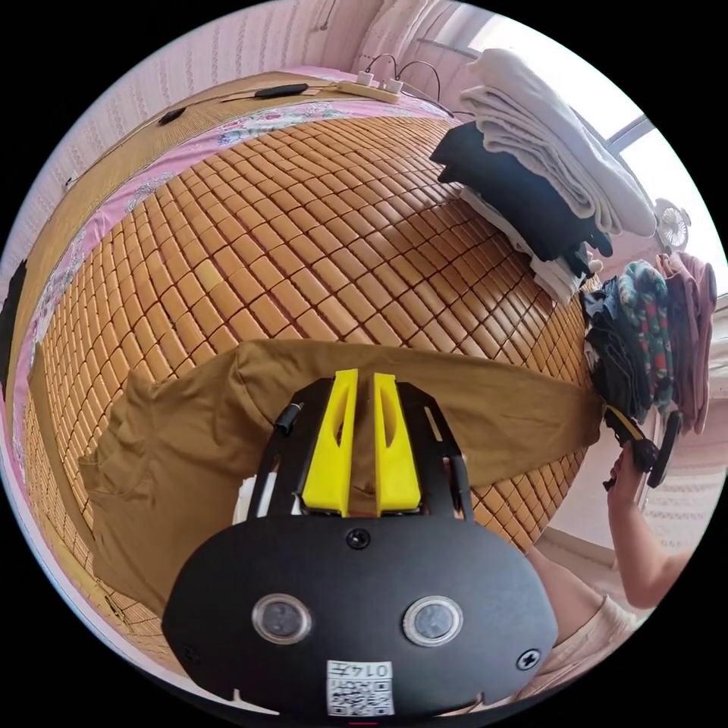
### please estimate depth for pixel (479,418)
206 mm

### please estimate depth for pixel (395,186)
240 mm

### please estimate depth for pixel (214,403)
156 mm

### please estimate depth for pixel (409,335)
210 mm

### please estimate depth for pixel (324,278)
198 mm

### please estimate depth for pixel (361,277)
207 mm

